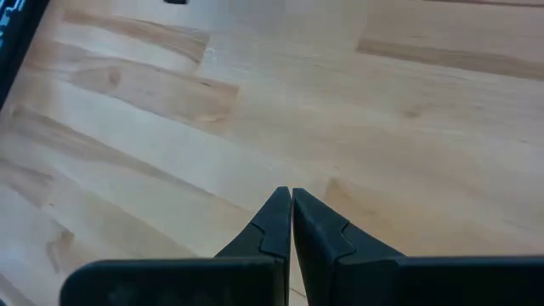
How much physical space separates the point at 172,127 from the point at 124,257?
0.119 m

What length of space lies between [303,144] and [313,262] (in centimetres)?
12.4

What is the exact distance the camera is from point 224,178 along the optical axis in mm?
214

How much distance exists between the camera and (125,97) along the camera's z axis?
0.898 feet

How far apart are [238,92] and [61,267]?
0.241 metres

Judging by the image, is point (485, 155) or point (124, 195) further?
point (124, 195)

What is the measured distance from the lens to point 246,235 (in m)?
0.067

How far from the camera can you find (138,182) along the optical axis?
0.809 ft

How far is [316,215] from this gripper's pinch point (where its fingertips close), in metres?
0.029

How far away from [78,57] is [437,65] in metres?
0.361

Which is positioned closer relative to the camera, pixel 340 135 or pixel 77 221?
pixel 340 135

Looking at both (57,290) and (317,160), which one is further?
(57,290)

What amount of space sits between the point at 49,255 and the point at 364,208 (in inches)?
12.04

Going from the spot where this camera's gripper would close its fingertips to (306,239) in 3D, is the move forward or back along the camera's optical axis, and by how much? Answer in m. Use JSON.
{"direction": "back", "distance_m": 0.027}

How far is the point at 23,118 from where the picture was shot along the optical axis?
0.336 meters

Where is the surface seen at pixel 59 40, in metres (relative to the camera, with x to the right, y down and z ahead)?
(-0.263, -0.140, 0.338)

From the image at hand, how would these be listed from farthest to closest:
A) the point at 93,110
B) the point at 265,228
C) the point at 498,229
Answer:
the point at 93,110 > the point at 498,229 > the point at 265,228

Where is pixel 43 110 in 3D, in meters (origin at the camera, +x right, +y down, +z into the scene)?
(-0.269, -0.050, 0.323)

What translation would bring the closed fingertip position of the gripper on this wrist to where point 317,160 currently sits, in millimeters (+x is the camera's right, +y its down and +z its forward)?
(21, -14, 80)

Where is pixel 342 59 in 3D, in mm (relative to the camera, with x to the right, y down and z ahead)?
(50, -66, 195)

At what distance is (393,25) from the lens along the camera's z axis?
7.31 inches

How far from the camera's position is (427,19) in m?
0.178

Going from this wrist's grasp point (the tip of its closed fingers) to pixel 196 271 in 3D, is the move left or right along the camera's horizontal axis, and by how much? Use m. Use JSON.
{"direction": "left", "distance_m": 0.020}

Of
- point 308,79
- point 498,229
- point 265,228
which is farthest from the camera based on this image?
point 308,79

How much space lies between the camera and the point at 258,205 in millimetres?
199

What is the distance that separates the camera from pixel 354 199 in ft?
0.575

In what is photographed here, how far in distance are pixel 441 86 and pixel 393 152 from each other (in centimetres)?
5.0
